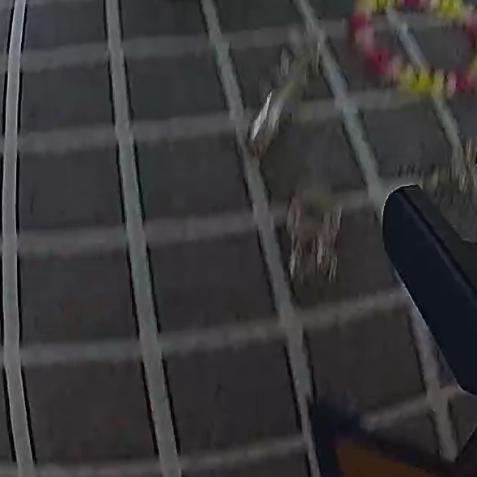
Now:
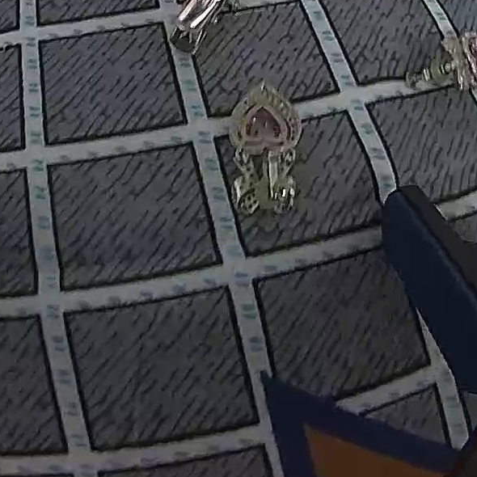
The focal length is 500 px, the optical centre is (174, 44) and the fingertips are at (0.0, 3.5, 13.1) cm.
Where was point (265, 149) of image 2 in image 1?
[314, 235]
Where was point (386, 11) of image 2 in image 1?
[408, 120]
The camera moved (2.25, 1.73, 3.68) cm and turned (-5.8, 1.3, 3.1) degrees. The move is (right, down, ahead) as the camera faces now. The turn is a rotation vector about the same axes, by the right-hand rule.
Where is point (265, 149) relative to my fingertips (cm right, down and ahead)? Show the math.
Match in image 1: (314, 235)
Lens distortion: too large to triangulate
Depth by eye ~ 12.2 cm
Right of the camera = (x - centre x) * depth / focal length = (265 - 174) * 12.2 / 500 = 2.2 cm
Down from the camera = (y - centre y) * depth / focal length = (149 - 44) * 12.2 / 500 = 2.6 cm
From the fingertips = (right, down, depth) - fingertips = (2.2, 2.6, 12.2) - (0.0, 3.5, 13.1) = (2.2, -0.9, -0.9) cm
Would closing now pinch that exact spot? maybe
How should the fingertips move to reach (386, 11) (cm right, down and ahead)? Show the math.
Match in image 1: (408, 120)
Lens distortion: too large to triangulate
Depth by eye ~ 14.8 cm
Right of the camera ~ 6.7 cm
Down from the camera ~ -1.1 cm
From the fingertips = (right, down, depth) - fingertips = (6.7, -1.1, 14.8) - (0.0, 3.5, 13.1) = (6.7, -4.6, 1.7) cm
Would closing now pinch that exact spot? no
